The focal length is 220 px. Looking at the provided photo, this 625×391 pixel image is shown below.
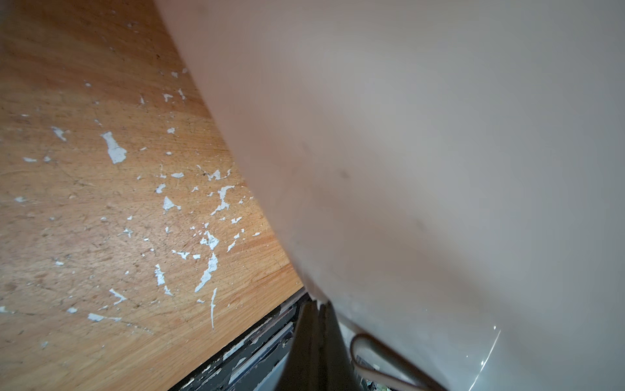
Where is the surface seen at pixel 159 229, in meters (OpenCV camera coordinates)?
(-0.130, 0.032, 0.181)

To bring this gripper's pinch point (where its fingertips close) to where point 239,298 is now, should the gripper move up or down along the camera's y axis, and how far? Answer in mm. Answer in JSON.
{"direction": "down", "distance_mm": 82}

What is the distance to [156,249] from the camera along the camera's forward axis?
0.18 m

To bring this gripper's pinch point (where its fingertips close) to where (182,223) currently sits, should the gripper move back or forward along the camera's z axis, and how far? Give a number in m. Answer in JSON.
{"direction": "forward", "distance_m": 0.101}

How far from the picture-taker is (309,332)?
75 millimetres

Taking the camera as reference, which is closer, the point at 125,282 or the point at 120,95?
the point at 120,95

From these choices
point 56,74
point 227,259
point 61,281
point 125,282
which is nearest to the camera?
point 56,74

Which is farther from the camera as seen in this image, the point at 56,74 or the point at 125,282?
the point at 125,282

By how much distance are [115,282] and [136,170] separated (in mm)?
82

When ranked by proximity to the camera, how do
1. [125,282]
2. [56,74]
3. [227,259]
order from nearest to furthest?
[56,74] < [125,282] < [227,259]

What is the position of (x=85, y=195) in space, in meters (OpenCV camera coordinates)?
(-0.147, 0.004, 0.139)

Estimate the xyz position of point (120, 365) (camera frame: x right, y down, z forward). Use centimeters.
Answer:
(-16.3, 13.7, 18.1)

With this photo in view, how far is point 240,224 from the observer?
25.5 centimetres

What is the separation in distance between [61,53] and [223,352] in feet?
1.05

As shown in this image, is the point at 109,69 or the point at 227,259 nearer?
the point at 109,69

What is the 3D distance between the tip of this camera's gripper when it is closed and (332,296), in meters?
0.03

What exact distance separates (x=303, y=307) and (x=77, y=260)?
0.16 m

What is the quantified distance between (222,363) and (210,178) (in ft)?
0.80

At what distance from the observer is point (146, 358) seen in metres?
0.20

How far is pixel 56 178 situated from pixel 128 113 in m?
0.05

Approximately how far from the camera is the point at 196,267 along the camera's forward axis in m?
0.22

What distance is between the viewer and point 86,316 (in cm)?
15.5

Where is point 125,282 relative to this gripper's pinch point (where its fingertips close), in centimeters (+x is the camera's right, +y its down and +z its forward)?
(-14.9, 1.8, 7.5)

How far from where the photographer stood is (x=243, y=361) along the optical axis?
1.073ft

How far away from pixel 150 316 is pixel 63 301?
0.212 feet

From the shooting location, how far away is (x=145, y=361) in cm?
19.9

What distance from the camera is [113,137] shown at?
0.14 m
